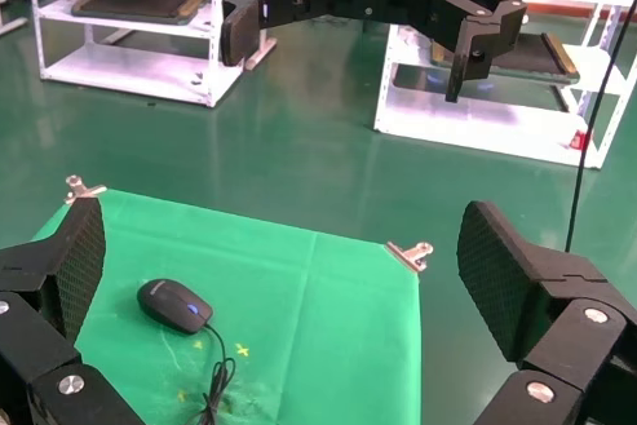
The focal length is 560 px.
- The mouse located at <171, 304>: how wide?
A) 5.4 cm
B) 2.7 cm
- A
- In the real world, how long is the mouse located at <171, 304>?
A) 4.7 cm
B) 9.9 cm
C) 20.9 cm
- B
